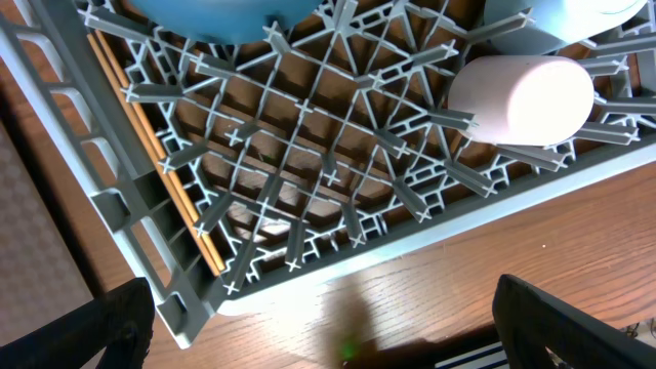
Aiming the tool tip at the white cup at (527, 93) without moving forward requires 130mm to the right and 35mm up.
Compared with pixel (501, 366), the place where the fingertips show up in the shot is higher.
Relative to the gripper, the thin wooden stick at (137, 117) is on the left.
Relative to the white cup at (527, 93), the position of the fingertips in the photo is lower.
